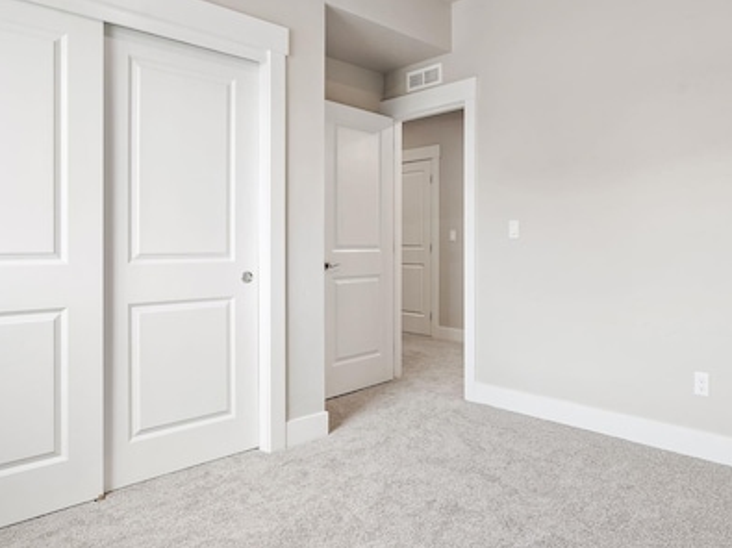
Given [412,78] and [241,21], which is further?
[412,78]

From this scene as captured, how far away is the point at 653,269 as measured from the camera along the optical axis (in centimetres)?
269

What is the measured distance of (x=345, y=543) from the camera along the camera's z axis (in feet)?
6.28

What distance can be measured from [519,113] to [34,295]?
2762mm

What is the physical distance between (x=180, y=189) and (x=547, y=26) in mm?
2356

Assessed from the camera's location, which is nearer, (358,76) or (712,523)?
(712,523)

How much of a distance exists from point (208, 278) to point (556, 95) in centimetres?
228

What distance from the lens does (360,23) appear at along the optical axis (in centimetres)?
325

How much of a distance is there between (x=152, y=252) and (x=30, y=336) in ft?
1.87

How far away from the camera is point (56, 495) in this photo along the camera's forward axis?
2.27m

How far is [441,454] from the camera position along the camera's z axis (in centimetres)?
269

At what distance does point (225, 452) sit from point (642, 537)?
6.38 feet

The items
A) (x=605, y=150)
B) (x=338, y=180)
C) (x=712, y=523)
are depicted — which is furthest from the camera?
(x=338, y=180)

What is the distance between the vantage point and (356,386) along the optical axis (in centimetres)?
396

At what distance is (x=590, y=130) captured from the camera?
294 cm

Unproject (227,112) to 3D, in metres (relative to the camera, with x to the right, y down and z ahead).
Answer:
(-0.68, -0.82, 2.71)

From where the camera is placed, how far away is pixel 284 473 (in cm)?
255

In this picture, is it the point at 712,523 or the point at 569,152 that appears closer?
the point at 712,523

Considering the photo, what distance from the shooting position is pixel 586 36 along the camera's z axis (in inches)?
115

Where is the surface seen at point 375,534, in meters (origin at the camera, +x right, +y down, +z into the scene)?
(0.04, 0.95, 1.96)

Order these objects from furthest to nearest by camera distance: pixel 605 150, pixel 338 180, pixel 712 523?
pixel 338 180
pixel 605 150
pixel 712 523

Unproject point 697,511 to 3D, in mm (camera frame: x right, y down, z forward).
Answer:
(1337, 957, 1999)

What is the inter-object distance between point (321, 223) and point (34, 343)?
4.71ft
